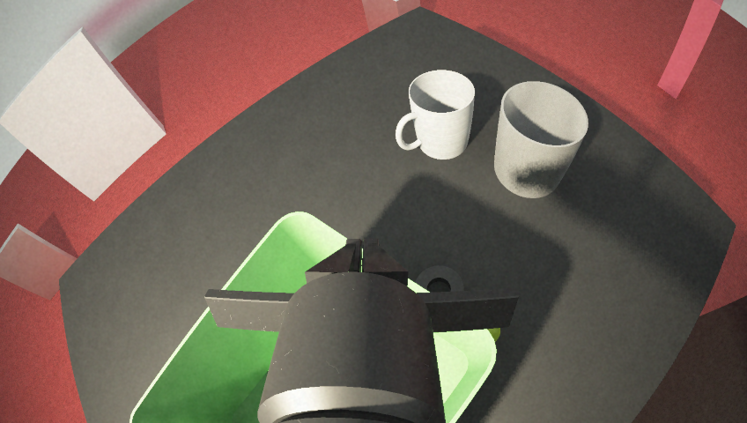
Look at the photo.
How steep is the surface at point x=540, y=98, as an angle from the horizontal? 89 degrees.
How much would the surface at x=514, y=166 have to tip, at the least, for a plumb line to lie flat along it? 2 degrees.
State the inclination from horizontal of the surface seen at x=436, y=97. 87 degrees.
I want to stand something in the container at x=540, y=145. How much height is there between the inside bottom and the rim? 5 in.
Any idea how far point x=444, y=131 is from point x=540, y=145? 6 in.
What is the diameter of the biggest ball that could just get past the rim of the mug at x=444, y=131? 4 in.
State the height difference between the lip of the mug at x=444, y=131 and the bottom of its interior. 4 in.
